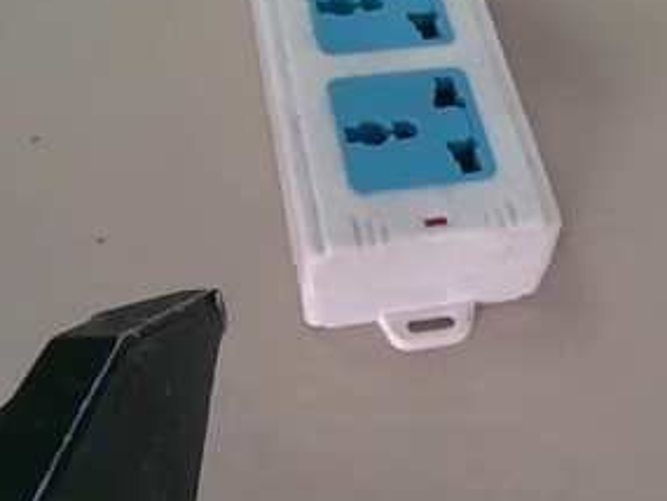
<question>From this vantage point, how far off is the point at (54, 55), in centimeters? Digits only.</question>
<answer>27.1</answer>
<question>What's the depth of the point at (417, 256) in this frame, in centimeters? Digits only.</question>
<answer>20.1</answer>
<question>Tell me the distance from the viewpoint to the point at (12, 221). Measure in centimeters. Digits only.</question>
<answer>24.1</answer>
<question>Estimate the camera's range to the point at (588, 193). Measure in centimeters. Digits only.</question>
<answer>25.2</answer>
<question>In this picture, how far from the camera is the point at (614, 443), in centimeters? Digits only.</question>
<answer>21.4</answer>
